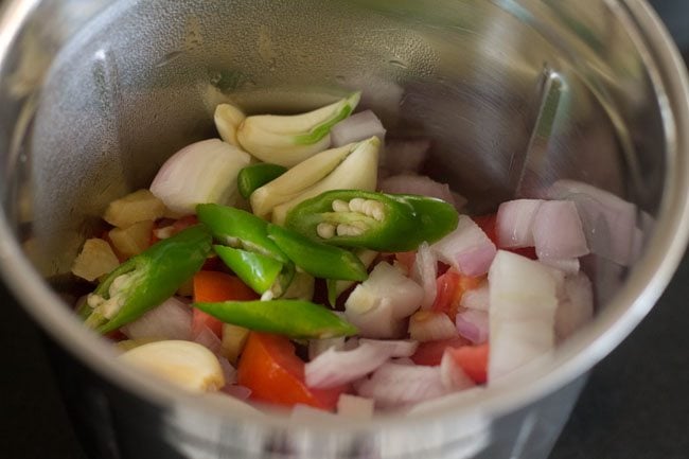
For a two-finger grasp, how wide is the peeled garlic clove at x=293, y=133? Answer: ~11 millimetres
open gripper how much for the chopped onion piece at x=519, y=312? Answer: ~13 millimetres
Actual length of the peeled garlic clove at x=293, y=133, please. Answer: ~27 millimetres
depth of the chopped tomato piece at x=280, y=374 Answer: ~281 millimetres
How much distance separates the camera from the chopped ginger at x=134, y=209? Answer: ~321 millimetres
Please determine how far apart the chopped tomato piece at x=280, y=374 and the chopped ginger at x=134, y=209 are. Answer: ~63 millimetres
